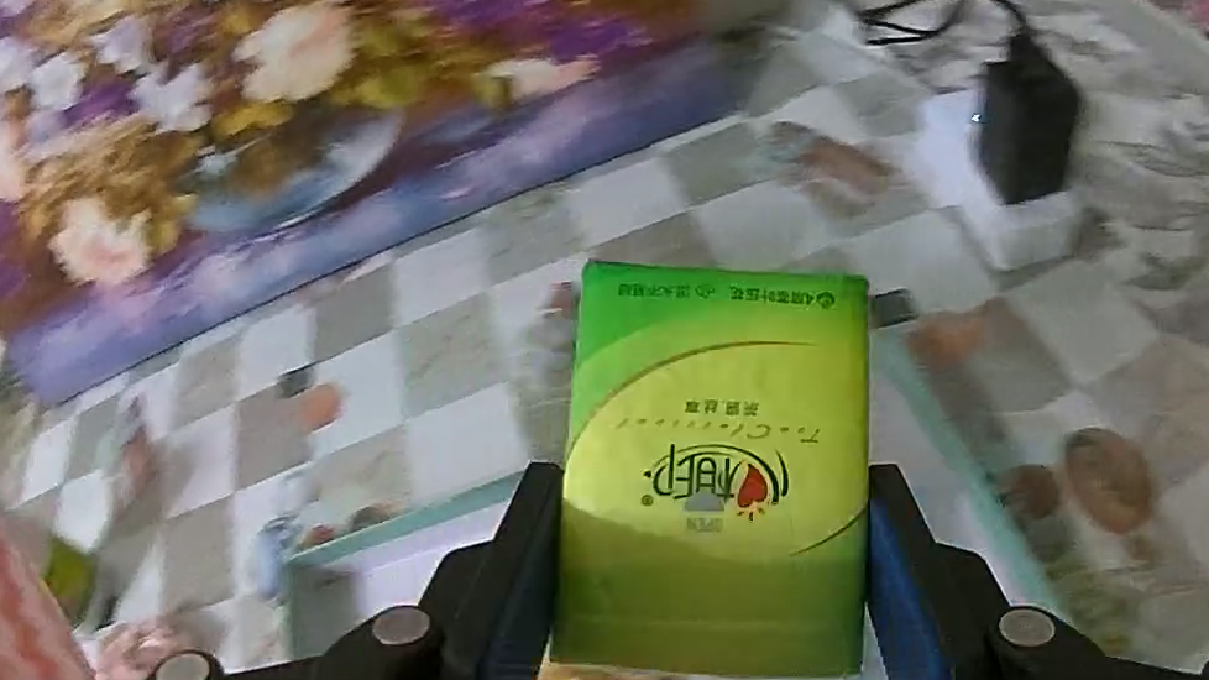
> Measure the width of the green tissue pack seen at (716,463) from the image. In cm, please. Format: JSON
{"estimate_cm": 4.4}
